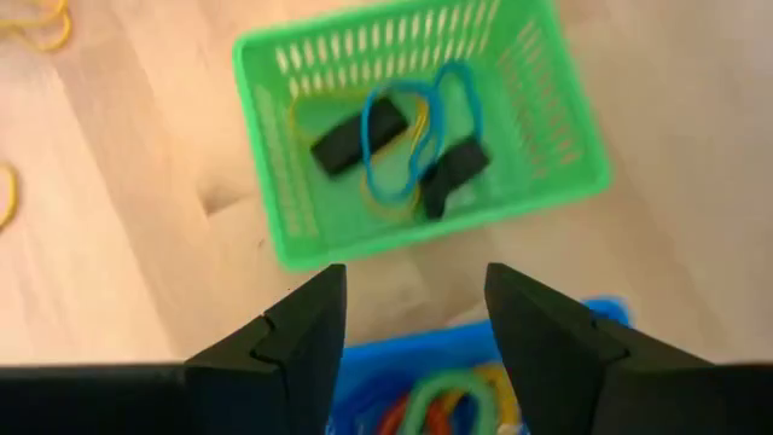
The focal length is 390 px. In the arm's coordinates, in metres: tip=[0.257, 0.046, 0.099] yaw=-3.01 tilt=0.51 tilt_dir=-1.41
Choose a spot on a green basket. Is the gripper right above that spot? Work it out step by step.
Green basket: pixel (411, 133)
Where the gripper would land: (407, 278)
Offset right in the picture ≈ 0.002 m
Offset up in the picture ≈ 0.084 m
Picture right, in the arm's axes = (cos(yaw), sin(yaw)) = (cos(-3.01), sin(-3.01)) = (-0.991, -0.131)
Picture up, in the arm's axes = (-sin(yaw), cos(yaw)) = (0.131, -0.991)
Move = offset right · picture right + offset up · picture up = 0.002 · (-0.991, -0.131) + 0.084 · (0.131, -0.991) = (0.009, -0.084) m
Target = tip + move = (0.257, 0.046) + (0.009, -0.084) = (0.266, -0.038) m
Length of the move = √(0.009² + (-0.084)²) = 0.084 m
Lined up (within 0.02 m)? 0.084 ≥ 0.02, so no
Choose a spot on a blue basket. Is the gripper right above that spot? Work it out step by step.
Blue basket: pixel (483, 384)
Where the gripper would land: (407, 278)
Offset right in the picture ≈ 0.035 m
Offset up in the picture ≈ -0.052 m
Picture right, in the arm's axes = (cos(yaw), sin(yaw)) = (cos(-3.01), sin(-3.01)) = (-0.991, -0.131)
Picture up, in the arm's axes = (-sin(yaw), cos(yaw)) = (0.131, -0.991)
Move = offset right · picture right + offset up · picture up = 0.035 · (-0.991, -0.131) + (-0.052) · (0.131, -0.991) = (-0.041, 0.047) m
Target = tip + move = (0.257, 0.046) + (-0.041, 0.047) = (0.216, 0.093) m
Length of the move = √((-0.041)² + 0.047²) = 0.062 m
Lined up (within 0.02 m)? 0.062 ≥ 0.02, so no
